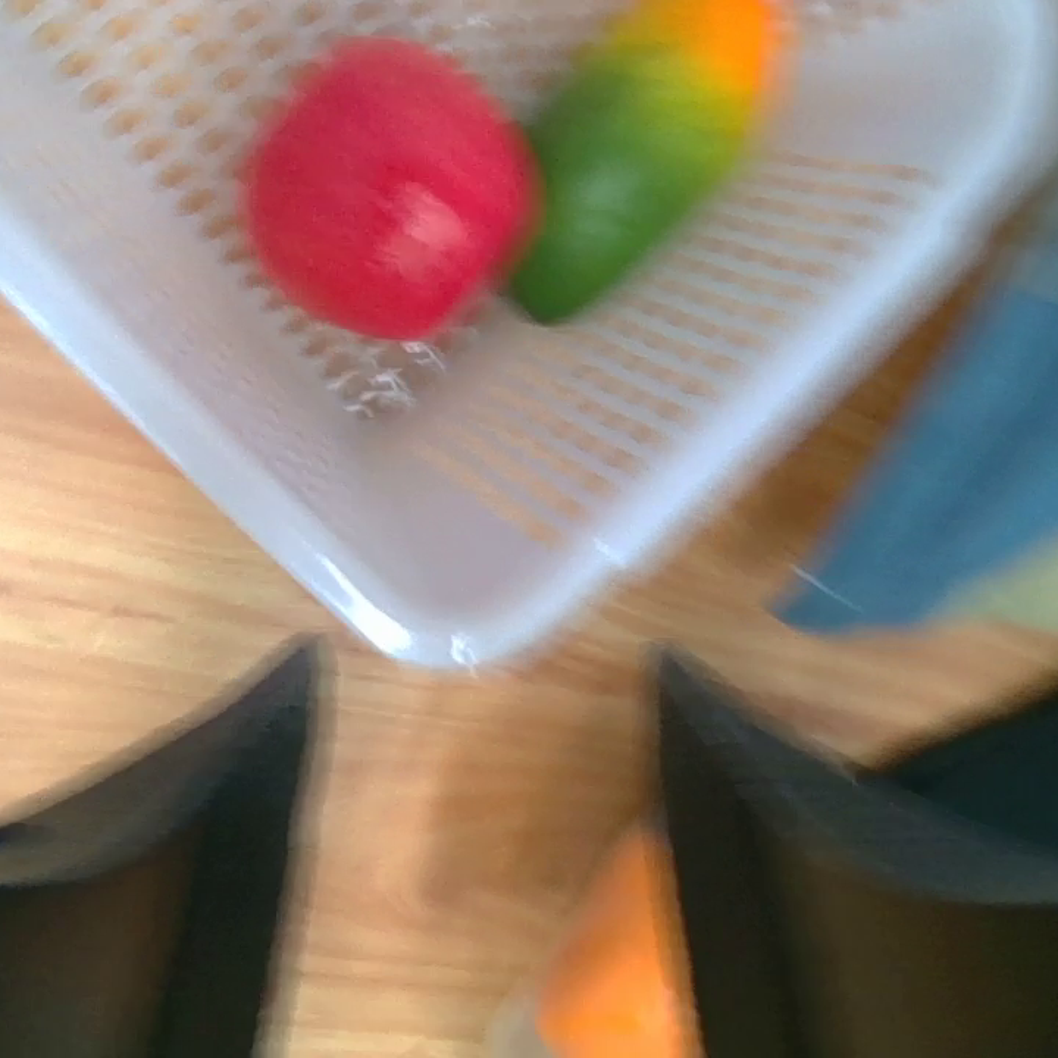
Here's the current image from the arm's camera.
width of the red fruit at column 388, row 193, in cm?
7 centimetres.

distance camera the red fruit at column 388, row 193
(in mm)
226 millimetres.

